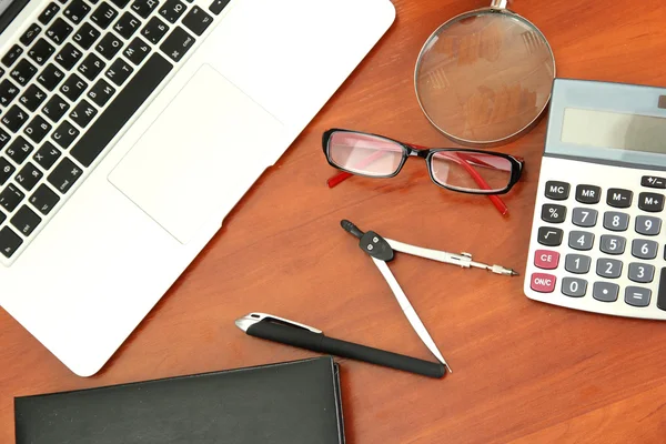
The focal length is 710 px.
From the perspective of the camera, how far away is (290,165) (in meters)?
0.67

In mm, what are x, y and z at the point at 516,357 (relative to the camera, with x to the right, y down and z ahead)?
(157, 116, 605)

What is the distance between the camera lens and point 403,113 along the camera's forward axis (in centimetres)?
66

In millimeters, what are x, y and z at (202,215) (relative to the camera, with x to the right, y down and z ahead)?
(-119, -6, 646)

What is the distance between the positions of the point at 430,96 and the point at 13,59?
1.27 feet

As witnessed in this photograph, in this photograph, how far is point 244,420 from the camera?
59 centimetres

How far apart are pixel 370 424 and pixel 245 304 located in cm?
15

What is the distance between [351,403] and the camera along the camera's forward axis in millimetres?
620

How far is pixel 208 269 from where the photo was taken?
659mm

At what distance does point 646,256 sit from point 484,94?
0.20 meters

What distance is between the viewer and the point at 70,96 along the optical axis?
2.15ft

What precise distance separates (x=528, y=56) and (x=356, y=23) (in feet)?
0.52

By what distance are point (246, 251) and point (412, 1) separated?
28cm

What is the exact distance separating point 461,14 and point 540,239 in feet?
0.72

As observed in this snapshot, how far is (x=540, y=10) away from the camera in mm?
644

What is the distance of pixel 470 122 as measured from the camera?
64 centimetres

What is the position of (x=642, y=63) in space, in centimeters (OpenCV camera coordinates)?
(27, -14, 63)

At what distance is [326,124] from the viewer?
0.67 meters
